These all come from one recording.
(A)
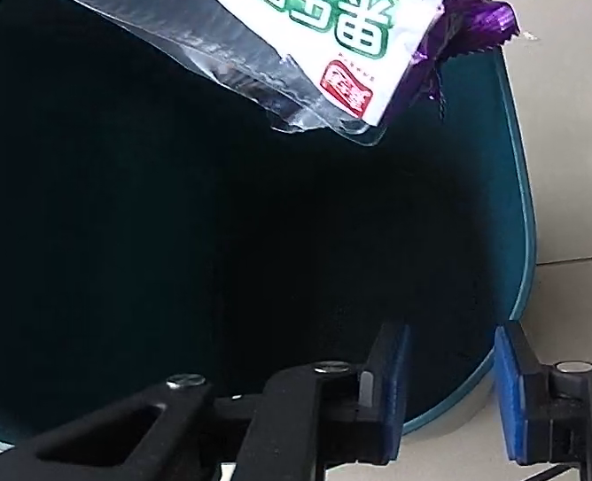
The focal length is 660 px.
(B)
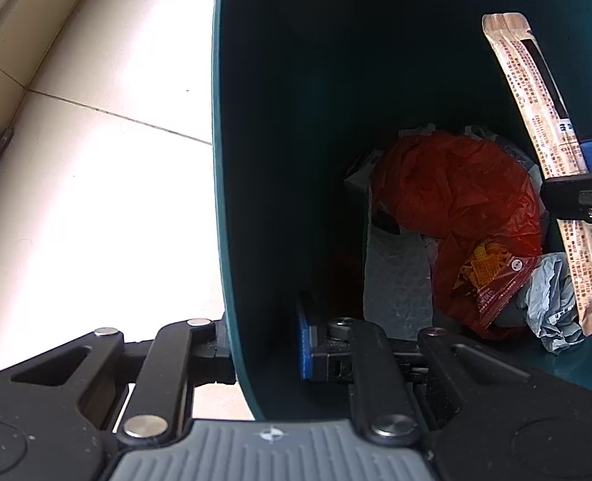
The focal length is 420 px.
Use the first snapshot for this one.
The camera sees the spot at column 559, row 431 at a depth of 10cm.
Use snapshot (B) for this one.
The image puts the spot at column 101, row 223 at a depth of 43cm.
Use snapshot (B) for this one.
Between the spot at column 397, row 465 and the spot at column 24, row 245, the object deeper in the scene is the spot at column 24, row 245.
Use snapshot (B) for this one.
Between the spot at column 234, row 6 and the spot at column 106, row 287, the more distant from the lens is the spot at column 106, row 287.
